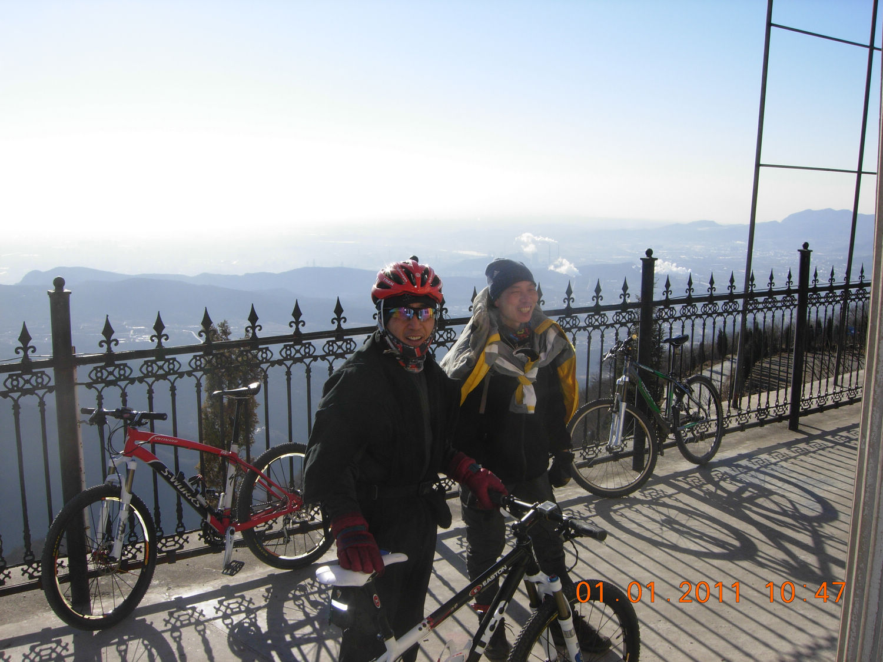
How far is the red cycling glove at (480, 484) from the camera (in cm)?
318.0
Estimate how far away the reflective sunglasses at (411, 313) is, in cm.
286.0
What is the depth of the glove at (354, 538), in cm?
263.0
